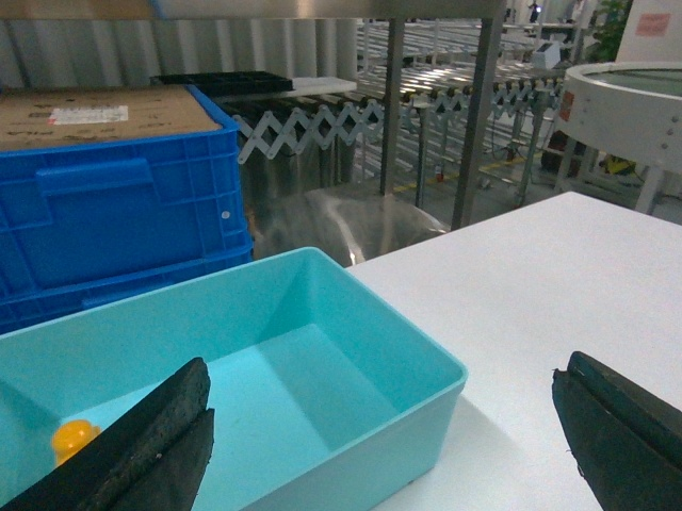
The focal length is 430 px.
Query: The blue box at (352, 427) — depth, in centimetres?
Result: 38.0 cm.
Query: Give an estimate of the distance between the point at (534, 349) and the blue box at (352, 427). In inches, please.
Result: 9.1 in.
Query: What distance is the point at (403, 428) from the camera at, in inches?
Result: 10.9 in.
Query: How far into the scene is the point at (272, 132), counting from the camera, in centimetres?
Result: 147.1 cm.
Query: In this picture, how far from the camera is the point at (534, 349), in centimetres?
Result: 48.0 cm.
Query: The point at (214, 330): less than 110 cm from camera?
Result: Yes.
